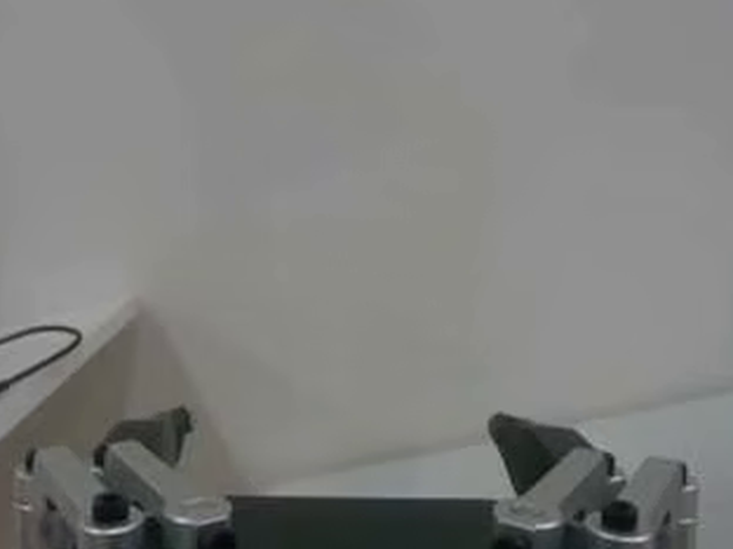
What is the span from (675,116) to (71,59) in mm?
519

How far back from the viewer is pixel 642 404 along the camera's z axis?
66.6 centimetres

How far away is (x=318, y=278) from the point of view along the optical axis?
2.266 ft

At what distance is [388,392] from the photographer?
702 mm

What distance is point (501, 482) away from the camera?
24.42 inches

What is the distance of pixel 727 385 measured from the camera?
65.4cm

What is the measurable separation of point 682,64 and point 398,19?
0.225 meters

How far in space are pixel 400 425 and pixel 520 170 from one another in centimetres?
24.8

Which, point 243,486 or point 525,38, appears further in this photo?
point 243,486

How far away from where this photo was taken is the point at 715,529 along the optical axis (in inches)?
20.41

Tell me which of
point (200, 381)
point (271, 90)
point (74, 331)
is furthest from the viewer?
point (200, 381)

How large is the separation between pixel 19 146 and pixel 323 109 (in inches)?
11.59

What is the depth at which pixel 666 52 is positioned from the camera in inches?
24.12

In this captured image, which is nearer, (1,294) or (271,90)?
(271,90)

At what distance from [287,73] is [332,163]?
85 mm

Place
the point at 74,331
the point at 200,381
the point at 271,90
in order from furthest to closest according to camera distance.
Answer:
the point at 200,381
the point at 271,90
the point at 74,331

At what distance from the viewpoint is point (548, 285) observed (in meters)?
0.662

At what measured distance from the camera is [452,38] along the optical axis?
633mm

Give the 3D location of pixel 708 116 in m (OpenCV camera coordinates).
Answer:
(0.265, -0.124, 0.619)

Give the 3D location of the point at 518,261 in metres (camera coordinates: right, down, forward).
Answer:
(0.126, -0.011, 0.662)

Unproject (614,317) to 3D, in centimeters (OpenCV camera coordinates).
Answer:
(20.4, 3.5, 66.0)

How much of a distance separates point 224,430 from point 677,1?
0.534m

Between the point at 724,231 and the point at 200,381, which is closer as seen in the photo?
the point at 724,231
